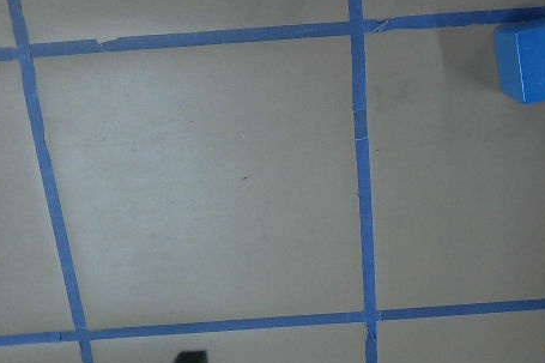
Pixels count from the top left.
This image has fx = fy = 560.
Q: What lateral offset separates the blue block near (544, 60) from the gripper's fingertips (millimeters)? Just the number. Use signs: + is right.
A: 126
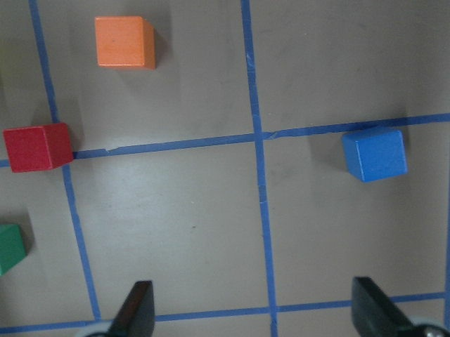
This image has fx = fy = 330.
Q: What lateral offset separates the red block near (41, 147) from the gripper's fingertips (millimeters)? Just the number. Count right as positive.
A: -216
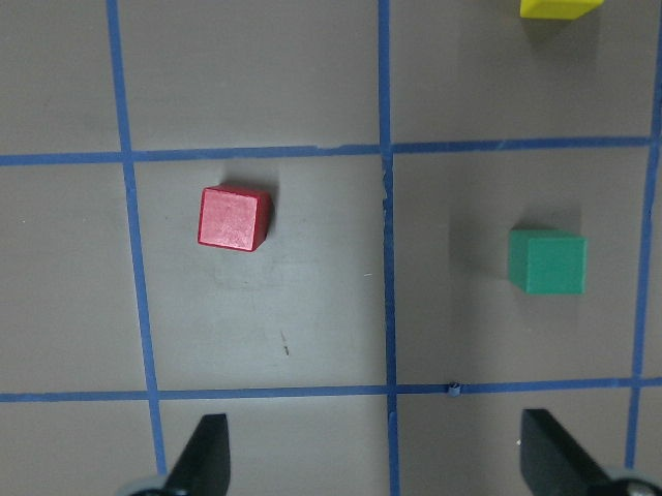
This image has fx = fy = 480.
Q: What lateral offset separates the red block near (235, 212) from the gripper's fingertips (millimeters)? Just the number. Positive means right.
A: -96
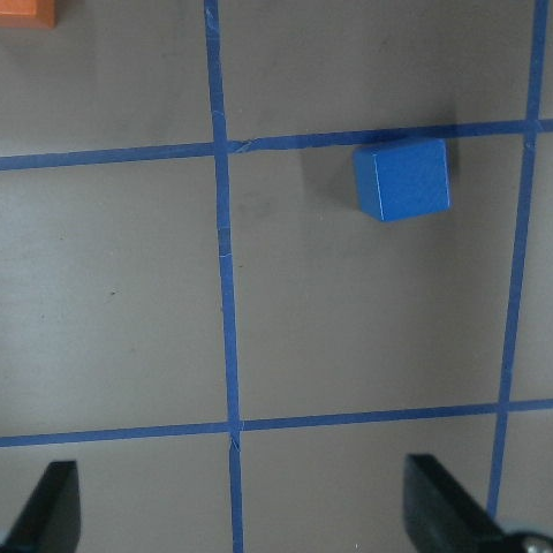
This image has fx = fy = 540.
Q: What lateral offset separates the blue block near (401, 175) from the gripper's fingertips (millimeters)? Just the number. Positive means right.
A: 125
